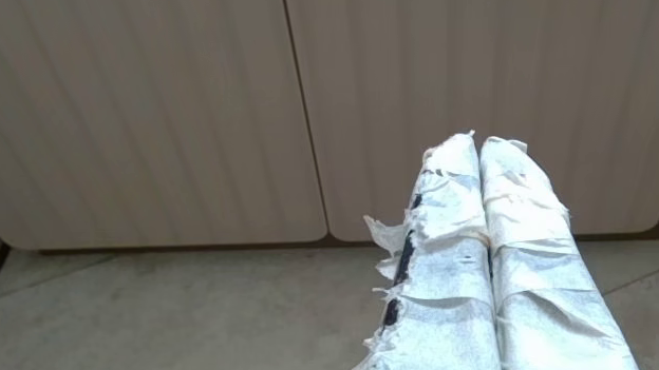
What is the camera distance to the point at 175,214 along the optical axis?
885mm

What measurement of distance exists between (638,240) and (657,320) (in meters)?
0.128

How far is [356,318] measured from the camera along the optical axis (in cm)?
87.7

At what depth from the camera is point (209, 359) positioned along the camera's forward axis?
0.863m

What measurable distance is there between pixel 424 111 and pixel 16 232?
0.553 metres

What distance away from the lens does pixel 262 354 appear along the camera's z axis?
0.859 m

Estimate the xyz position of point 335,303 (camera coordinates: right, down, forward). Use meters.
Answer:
(0.010, 0.154, 0.895)

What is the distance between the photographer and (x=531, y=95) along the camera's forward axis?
0.703 metres

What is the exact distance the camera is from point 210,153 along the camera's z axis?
0.798 meters

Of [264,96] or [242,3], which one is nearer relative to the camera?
[242,3]

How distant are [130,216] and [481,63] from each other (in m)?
0.477

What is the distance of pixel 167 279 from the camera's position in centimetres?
95.4

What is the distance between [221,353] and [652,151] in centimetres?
57.0

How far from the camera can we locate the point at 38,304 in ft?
3.124

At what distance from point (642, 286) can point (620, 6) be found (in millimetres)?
408

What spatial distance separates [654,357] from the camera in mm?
787

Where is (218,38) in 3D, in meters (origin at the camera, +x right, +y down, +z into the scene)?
(-0.103, -0.138, 0.677)

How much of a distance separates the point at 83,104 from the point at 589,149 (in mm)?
547

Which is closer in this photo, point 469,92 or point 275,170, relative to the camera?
point 469,92

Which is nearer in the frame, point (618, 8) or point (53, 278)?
point (618, 8)

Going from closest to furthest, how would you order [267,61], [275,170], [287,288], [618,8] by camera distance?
1. [618,8]
2. [267,61]
3. [275,170]
4. [287,288]

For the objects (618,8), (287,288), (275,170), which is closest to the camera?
(618,8)

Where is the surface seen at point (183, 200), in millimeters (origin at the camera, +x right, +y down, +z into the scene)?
(-174, 20, 866)
